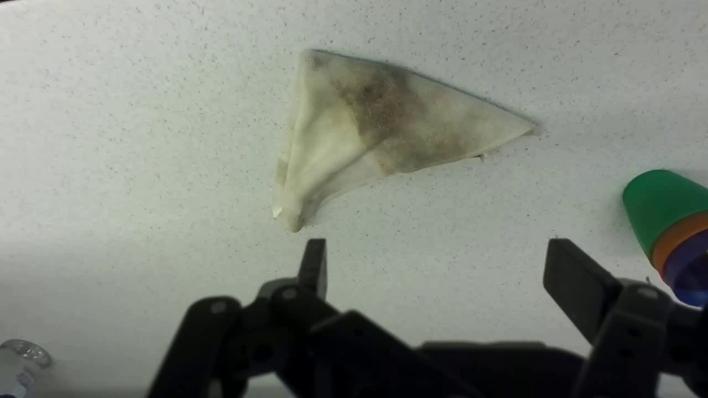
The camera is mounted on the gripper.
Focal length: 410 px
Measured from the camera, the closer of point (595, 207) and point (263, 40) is point (263, 40).
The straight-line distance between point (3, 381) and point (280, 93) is 59.3 centimeters.
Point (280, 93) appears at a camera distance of 37.0 centimeters.
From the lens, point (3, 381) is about 57.4 centimeters away.
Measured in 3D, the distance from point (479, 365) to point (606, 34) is 33.5 centimeters.
